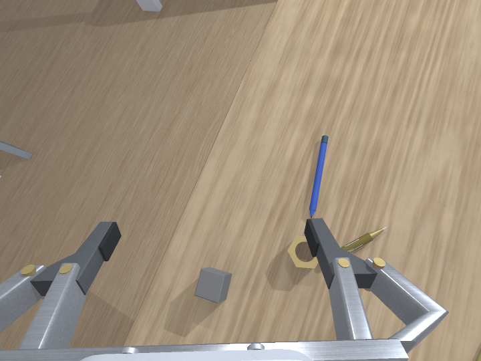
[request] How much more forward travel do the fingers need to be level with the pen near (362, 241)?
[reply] About 110 mm.
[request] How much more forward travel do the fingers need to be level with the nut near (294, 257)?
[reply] About 106 mm.
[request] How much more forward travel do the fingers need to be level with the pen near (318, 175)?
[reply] About 189 mm.
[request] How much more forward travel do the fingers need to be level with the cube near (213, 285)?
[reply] About 90 mm.
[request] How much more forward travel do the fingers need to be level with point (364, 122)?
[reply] About 241 mm.
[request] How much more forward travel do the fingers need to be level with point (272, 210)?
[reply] About 173 mm.
